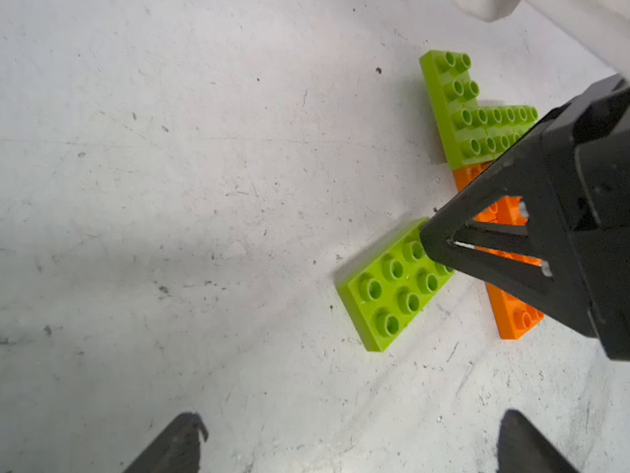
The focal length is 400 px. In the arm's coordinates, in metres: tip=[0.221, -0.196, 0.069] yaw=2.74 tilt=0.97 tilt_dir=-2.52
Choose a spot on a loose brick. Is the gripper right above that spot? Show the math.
Loose brick: pixel (391, 288)
Going straight down, the gripper lands at: (236, 400)
Gap right in the picture ≈ 0.065 m
Gap up in the picture ≈ 0.039 m
Picture right, in the arm's axes = (cos(yaw), sin(yaw)) = (cos(2.74), sin(2.74)) = (-0.920, 0.391)
Picture up, in the arm's axes = (-sin(yaw), cos(yaw)) = (-0.391, -0.920)
Move = gap right * picture right + gap up * picture up = 0.065 * (-0.920, 0.391) + 0.039 * (-0.391, -0.920) = (-0.075, -0.010) m
Target = tip + move = (0.221, -0.196) + (-0.075, -0.010) = (0.146, -0.206) m
Length of the move = sqrt((-0.075)^2 + (-0.010)^2) = 0.076 m
Lined up (within 0.02 m)? 0.076 >= 0.02, so no
